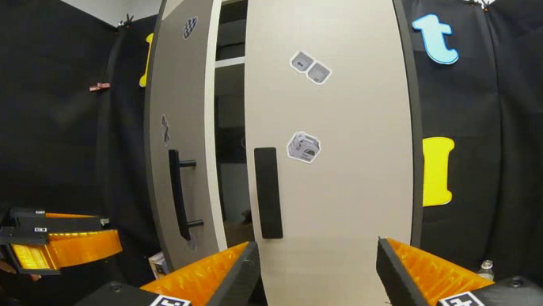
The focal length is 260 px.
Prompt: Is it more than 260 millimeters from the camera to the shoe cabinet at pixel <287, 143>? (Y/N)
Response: Y

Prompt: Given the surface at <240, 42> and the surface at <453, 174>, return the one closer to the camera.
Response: Pretty sure it's the surface at <240, 42>.

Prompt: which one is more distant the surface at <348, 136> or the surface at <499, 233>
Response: Probably the surface at <499, 233>.

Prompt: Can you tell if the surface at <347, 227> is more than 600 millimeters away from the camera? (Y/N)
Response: N

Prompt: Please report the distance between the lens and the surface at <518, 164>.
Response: Depth: 655 millimeters.

